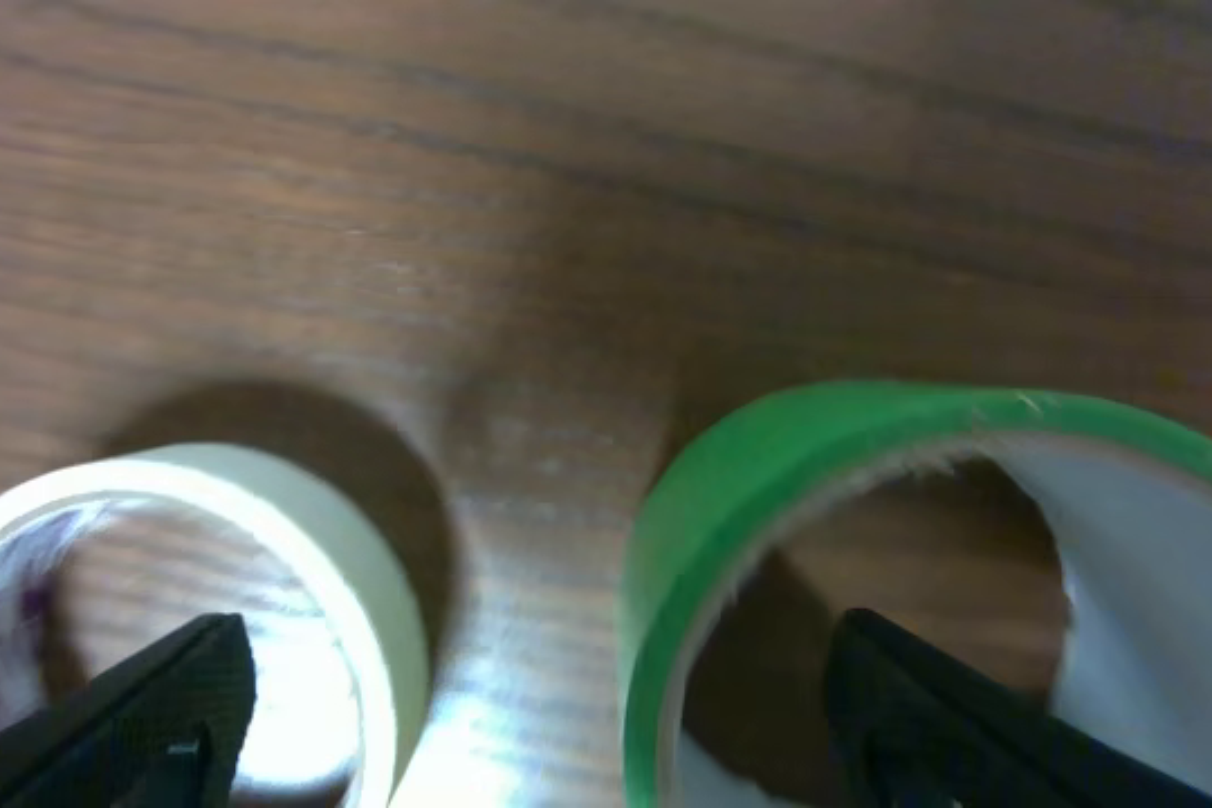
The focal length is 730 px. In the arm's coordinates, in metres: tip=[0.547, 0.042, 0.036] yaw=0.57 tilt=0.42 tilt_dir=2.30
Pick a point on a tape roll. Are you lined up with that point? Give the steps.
Tape roll: pixel (1148, 494)
Spot straight below the gripper: (551, 579)
Gap right in the picture: about 0.077 m
Gap up in the picture: about 0.023 m
Picture right, in the arm's axes = (cos(yaw), sin(yaw)) = (cos(0.57), sin(0.57)) = (0.842, 0.540)
Picture up, in the arm's axes = (-sin(yaw), cos(yaw)) = (-0.540, 0.842)
Move = gap right * picture right + gap up * picture up = 0.077 * (0.842, 0.540) + 0.023 * (-0.540, 0.842) = (0.052, 0.061) m
New position = tip + move = (0.547, 0.042) + (0.052, 0.061) = (0.599, 0.103) m
Distance to move = sqrt(0.052^2 + 0.061^2) = 0.080 m
Lined up (within 0.02 m)? 0.080 >= 0.02, so no
